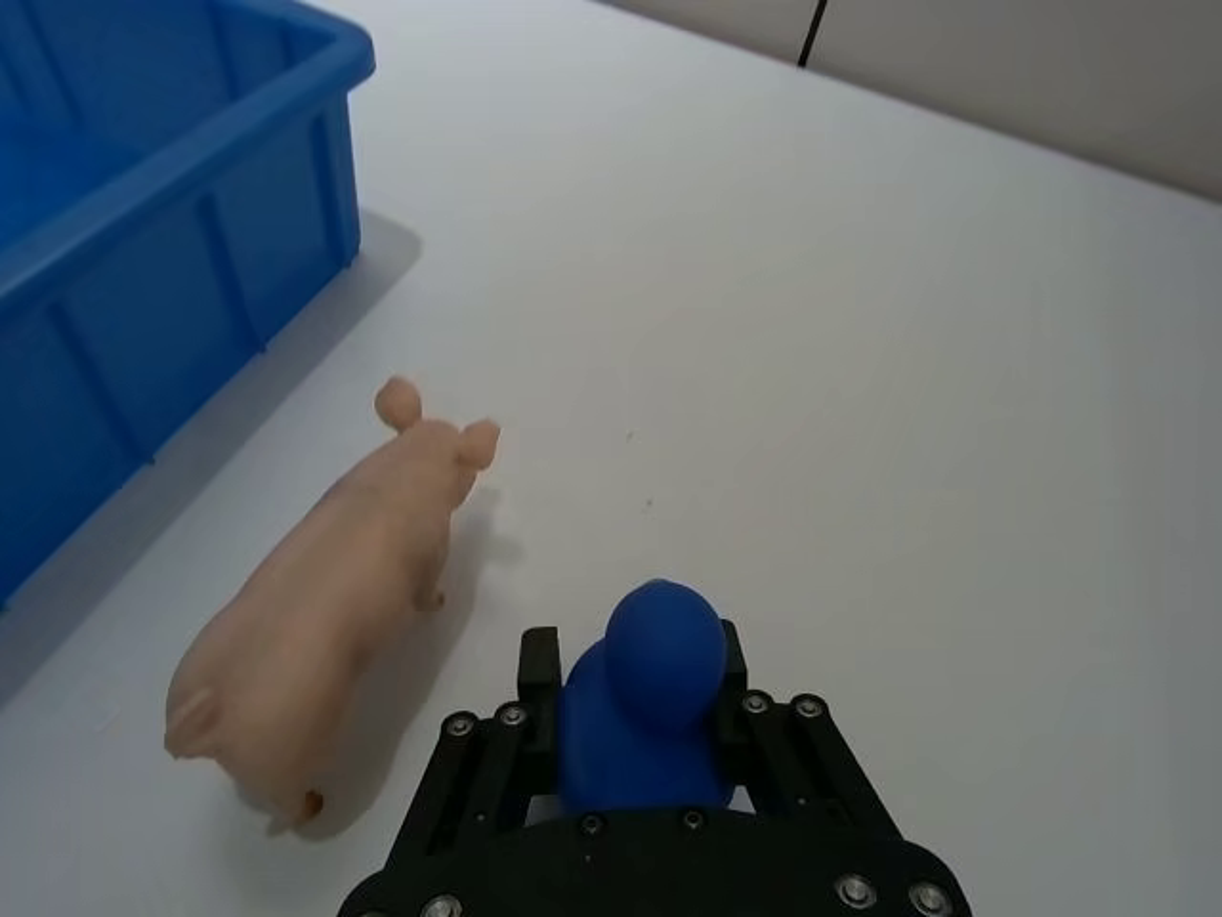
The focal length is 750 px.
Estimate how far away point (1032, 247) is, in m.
0.340
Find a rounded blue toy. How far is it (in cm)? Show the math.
Position in the image: (663, 616)
Endpoints: (562, 697), (718, 691)
Size in the image = √((718 - 562)² + (697 - 691)²) = 156 px
Physical size ≈ 3.2 cm
Distance from the camera = focal length · physical size / size in the image = 750 · 3.2 / 156 = 15.4 cm
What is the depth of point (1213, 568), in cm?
23.9
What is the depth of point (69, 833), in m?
0.149
